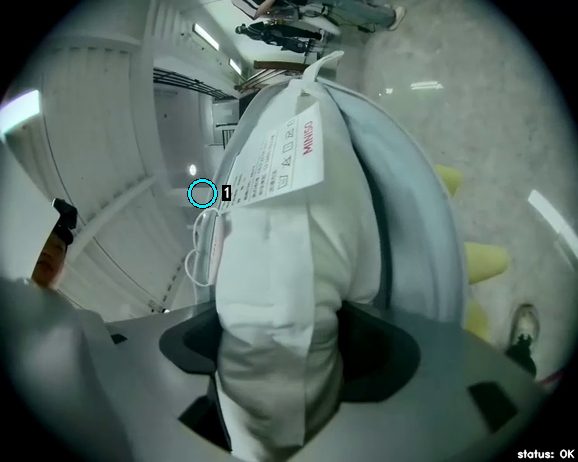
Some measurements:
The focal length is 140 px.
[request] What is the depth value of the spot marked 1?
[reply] 1.94 m
